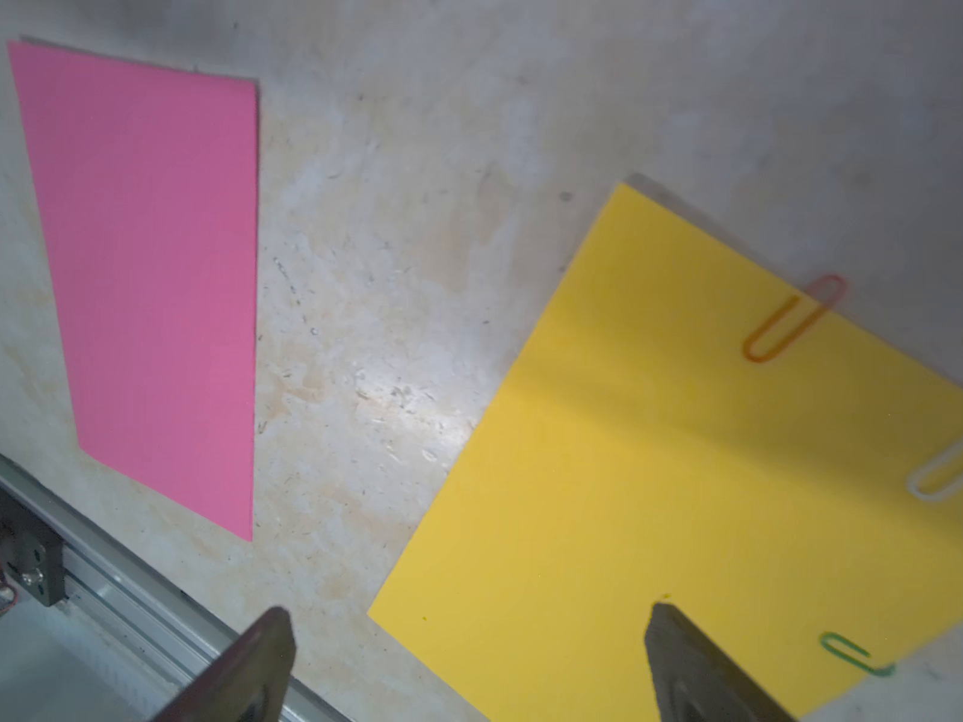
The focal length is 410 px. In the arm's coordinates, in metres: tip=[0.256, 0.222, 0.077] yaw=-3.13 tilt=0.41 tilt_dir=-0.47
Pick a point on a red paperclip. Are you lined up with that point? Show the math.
Red paperclip: at (792, 319)
Going straight down, the gripper lands at: (537, 479)
Offset right in the image ≈ 0.069 m
Offset up in the image ≈ 0.061 m
Image right, in the arm's axes = (cos(yaw), sin(yaw)) = (cos(-3.13), sin(-3.13)) = (-1.000, -0.012)
Image up, in the arm's axes = (-sin(yaw), cos(yaw)) = (0.012, -1.000)
Move = offset right * image right + offset up * image up = 0.069 * (-1.000, -0.012) + 0.061 * (0.012, -1.000) = (-0.068, -0.062) m
Target = tip + move = (0.256, 0.222) + (-0.068, -0.062) = (0.188, 0.160) m
Distance to move = sqrt((-0.068)^2 + (-0.062)^2) = 0.092 m
Lined up (within 0.02 m)? 0.092 >= 0.02, so no
